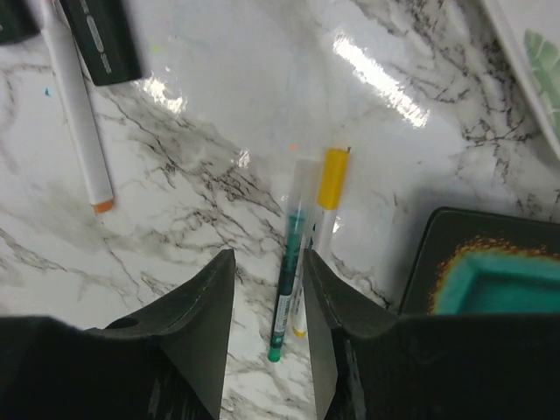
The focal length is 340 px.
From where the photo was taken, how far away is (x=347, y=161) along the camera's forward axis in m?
0.183

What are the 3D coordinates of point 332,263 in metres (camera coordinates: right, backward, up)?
(0.030, -0.210, -0.032)

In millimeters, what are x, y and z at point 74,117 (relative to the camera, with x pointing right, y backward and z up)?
(-107, -175, 48)

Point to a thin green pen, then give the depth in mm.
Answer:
[289, 280], 205 mm

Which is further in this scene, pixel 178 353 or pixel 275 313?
pixel 275 313

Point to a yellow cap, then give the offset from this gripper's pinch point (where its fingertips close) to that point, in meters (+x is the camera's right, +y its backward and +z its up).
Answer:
[332, 178], offset (0.032, -0.028, 0.037)

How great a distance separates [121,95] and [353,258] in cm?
15.7

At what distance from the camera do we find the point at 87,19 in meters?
0.149

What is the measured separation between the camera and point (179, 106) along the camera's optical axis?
0.576 feet

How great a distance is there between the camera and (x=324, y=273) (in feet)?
0.364

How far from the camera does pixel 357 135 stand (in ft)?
0.581

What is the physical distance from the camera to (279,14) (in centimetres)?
15.6

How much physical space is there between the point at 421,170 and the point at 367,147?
0.106 ft

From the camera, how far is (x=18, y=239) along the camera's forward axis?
21.5cm

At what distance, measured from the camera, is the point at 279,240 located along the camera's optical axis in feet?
0.672

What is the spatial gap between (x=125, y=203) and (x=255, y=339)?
0.124m

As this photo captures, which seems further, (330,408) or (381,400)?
(330,408)

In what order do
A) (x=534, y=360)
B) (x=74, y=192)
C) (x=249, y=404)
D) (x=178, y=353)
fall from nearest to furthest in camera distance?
(x=534, y=360)
(x=178, y=353)
(x=74, y=192)
(x=249, y=404)

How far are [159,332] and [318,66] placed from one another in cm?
14.2
